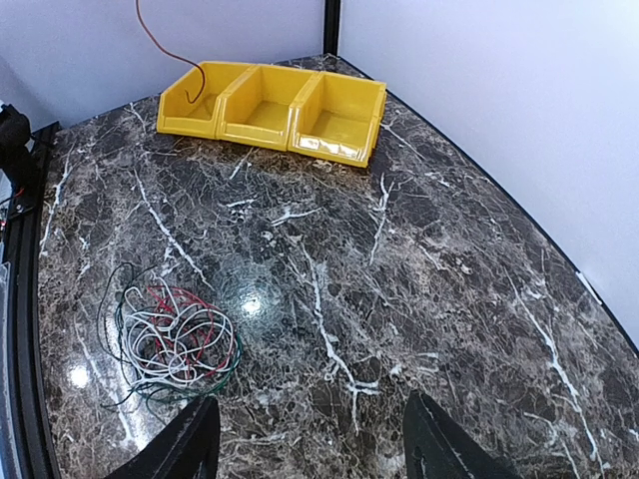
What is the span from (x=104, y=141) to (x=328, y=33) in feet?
2.02

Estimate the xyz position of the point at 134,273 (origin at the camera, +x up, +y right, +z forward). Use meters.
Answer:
(-0.042, -0.219, 0.387)

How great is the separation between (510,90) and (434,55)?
0.578 feet

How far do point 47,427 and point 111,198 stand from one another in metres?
0.34

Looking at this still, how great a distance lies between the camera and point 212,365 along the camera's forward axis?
32.5 centimetres

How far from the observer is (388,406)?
30.4 centimetres

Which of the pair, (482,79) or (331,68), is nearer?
(482,79)

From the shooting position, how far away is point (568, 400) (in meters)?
0.29

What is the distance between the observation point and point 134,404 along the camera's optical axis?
0.29 m

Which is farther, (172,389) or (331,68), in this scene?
(331,68)

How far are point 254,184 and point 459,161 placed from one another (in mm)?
344

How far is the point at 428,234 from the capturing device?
43.8 centimetres

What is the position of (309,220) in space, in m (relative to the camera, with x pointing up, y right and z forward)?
(0.027, -0.002, 0.446)

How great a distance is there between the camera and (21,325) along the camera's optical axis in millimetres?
328

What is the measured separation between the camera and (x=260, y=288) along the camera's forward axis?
0.38 m

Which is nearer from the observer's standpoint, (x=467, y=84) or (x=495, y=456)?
(x=495, y=456)

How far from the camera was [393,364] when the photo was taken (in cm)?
33.1
